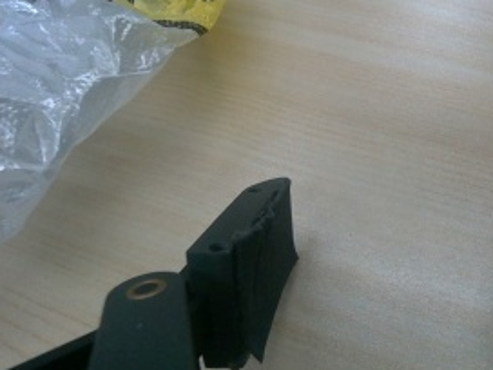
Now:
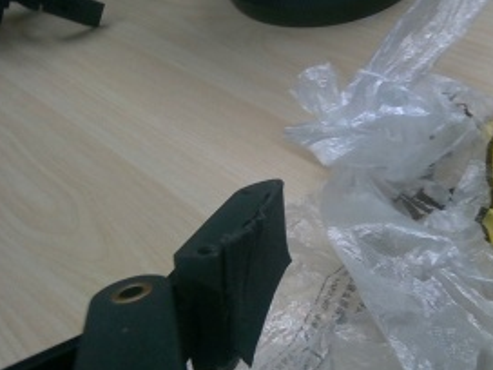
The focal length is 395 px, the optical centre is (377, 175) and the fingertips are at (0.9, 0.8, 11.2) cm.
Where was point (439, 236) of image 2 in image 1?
[41, 9]
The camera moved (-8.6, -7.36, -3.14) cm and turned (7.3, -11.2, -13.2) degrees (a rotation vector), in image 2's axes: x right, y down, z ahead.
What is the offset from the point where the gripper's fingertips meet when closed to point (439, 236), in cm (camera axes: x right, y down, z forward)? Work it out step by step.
In image 1: (41, 9)
Lens distortion: small
Corrected for the turn = (41, 9) rotated by (-7.3, 11.2, 13.2) degrees = (200, 29)
Parallax in x = 200 − 439 = -239 px
Pixels from centre = 200 − 377 = -177 px
Depth = (focal length × move right − pixels from centre × move ahead) / parallax = (395 × (-8.6) − (-177) × (-3.14)) / (-239) = (-3397 − 555.78) / (-239) = -3952.78 / (-239) = 16.5 cm
Right of the camera = (x − centre x) × depth / focal length = (439 − 377) × 16.5 / 395 = 2.6 cm
Down from the camera = (y − centre y) × depth / focal length = (236 − 175) × 16.5 / 395 = 2.5 cm
Offset = (right, down, depth) − fingertips = (2.6, 2.5, 16.5) − (0.9, 0.8, 11.2) = (1.7, 1.7, 5.3) cm
Between the fingers? no
